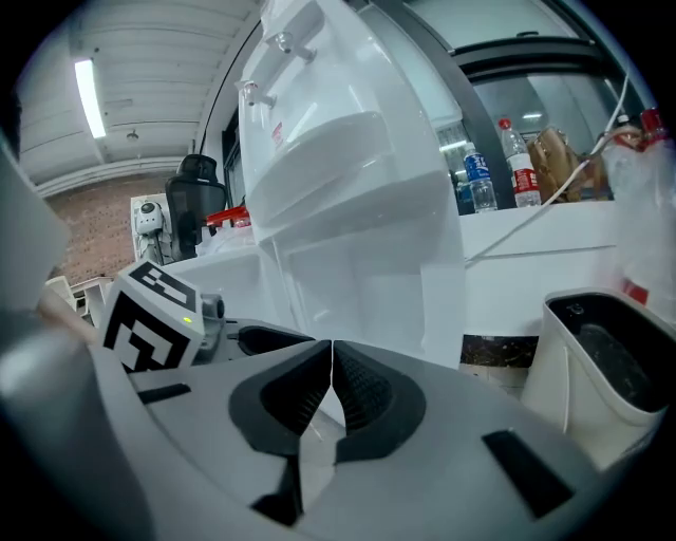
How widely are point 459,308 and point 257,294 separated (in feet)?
1.00

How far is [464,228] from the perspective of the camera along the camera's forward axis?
0.28 m

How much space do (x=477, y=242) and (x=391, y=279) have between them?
0.20m

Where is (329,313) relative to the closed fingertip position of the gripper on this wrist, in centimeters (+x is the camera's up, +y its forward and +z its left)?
(-5.1, 24.3, 1.1)

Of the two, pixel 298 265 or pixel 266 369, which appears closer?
pixel 266 369

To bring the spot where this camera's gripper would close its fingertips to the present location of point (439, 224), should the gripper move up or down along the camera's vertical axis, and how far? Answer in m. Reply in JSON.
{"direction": "up", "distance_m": 0.087}

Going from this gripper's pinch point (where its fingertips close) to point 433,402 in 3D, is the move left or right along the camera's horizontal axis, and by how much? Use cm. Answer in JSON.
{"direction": "right", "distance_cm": 4.3}

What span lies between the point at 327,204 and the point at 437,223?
93 mm

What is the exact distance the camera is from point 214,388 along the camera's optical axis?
0.05 meters

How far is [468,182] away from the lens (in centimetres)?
34.2

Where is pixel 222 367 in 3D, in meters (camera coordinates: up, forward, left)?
(-0.049, 0.060, 0.056)

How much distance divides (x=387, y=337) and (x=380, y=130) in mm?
404

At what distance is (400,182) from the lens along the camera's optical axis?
94mm

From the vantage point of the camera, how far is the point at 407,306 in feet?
1.05

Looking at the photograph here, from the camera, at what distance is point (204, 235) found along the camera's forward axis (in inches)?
37.89

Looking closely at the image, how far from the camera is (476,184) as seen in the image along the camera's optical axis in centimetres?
31.6

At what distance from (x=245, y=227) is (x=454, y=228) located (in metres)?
0.37

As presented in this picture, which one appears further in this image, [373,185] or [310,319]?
[310,319]

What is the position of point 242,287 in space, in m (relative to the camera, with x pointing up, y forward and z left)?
(-0.038, 0.263, 0.171)

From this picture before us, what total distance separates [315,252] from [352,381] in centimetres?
27.0

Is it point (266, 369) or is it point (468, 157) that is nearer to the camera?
point (266, 369)

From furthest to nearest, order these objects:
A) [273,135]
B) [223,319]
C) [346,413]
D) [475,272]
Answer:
[475,272]
[273,135]
[223,319]
[346,413]

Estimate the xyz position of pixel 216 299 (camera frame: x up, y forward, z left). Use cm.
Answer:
(-3.2, 13.3, 11.8)

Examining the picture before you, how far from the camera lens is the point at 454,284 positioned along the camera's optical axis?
0.12 metres

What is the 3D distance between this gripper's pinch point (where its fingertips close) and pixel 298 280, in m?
0.21

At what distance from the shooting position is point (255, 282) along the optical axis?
0.28m

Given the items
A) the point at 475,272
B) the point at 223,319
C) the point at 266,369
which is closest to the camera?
the point at 266,369
